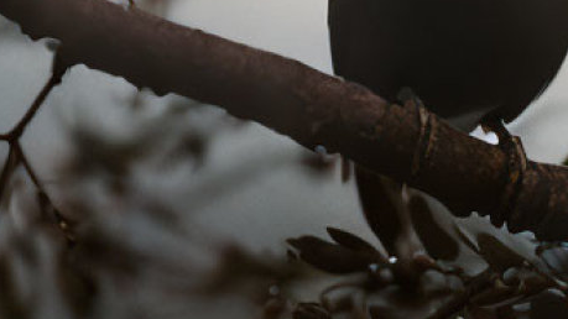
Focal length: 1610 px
the point at [543, 221] depth from viewpoint:
381 millimetres
measured depth of the leaf at [331, 255]:
355 millimetres
the point at [229, 59] distance from lens:
328 millimetres
real distance the point at [229, 59] to the leaf at [331, 255]:
57 millimetres
the point at [543, 221] / the point at [102, 155] distance:
106 millimetres
the point at [430, 147] depth estimate:
361 millimetres
